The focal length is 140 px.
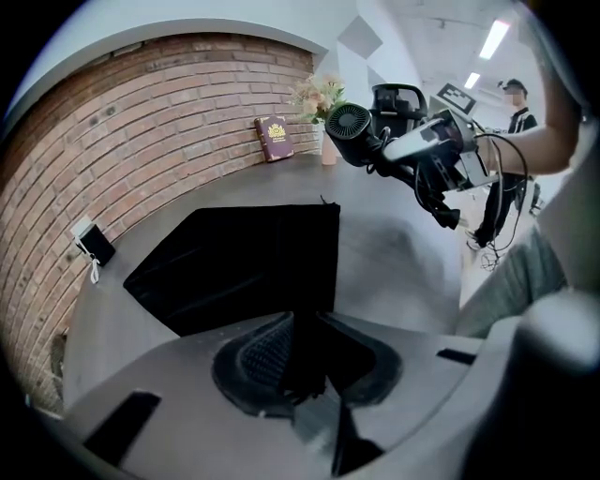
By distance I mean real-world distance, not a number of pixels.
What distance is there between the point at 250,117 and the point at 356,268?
0.794 meters

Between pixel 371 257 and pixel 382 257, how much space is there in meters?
0.014

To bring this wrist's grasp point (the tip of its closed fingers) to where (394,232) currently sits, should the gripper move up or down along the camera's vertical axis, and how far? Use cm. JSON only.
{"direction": "up", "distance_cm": 6.5}

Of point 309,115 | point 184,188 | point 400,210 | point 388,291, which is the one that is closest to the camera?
point 388,291

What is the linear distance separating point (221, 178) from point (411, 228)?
2.298 ft

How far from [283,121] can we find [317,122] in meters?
0.348

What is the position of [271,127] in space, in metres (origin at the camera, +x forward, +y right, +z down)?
(0.578, -0.148, -0.560)

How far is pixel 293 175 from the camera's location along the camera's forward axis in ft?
1.453

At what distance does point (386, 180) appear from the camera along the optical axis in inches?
14.53

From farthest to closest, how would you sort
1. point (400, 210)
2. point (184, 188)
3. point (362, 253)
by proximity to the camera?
point (184, 188), point (400, 210), point (362, 253)

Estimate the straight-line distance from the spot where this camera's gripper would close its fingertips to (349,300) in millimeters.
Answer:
48

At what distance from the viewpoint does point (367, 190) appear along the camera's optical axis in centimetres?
31.8

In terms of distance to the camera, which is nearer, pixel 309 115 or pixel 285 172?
pixel 309 115

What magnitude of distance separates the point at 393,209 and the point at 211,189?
1.871 ft

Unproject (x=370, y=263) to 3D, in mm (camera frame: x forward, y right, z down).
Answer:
(163, 86, 29)

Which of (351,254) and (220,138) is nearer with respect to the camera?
(351,254)

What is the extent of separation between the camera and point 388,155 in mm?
154

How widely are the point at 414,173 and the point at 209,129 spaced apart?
2.360 ft

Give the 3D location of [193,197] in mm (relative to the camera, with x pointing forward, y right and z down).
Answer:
(435, -398, -159)

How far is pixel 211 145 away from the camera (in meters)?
0.481

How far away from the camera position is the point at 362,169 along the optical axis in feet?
1.497

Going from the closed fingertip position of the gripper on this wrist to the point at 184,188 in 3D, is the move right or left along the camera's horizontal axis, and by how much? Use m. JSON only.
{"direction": "left", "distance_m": 0.504}

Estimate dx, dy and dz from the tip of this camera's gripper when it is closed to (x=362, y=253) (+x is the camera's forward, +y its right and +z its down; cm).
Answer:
(6.7, 7.2, -3.6)

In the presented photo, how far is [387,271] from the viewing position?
0.500ft

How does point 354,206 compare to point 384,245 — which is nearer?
point 384,245

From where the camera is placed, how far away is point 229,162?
0.572 metres

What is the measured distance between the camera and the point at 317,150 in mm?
942
